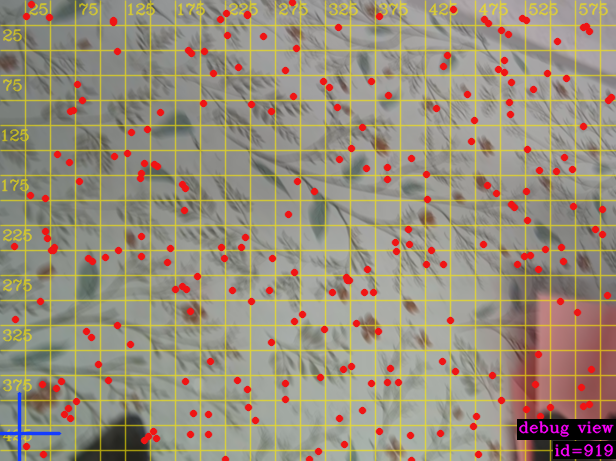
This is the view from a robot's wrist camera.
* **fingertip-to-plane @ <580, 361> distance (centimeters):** 28.7
